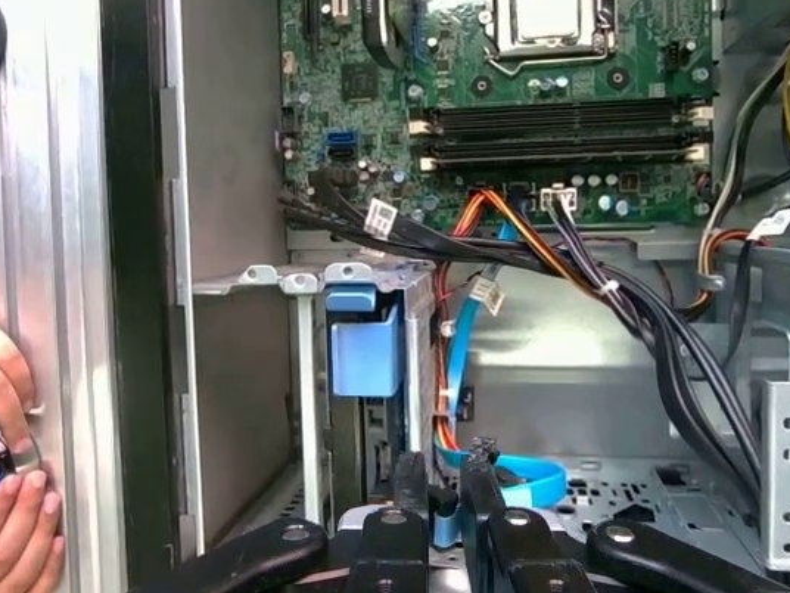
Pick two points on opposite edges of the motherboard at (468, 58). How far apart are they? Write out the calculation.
Physical size ≈ 24.3 cm
Endpoints: (282, 58), (712, 58)
Size in the image = 712 - 282 = 430 px
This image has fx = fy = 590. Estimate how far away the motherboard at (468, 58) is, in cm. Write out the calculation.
Depth = focal length · physical size / size in the image = 590 · 24.3 / 430 = 33.3 cm
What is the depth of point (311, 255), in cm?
36.7
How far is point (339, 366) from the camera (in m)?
0.208
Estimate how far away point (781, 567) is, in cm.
18.3
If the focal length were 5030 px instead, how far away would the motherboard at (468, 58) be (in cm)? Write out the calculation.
Depth = focal length · physical size / size in the image = 5030 · 24.3 / 430 = 284.3 cm
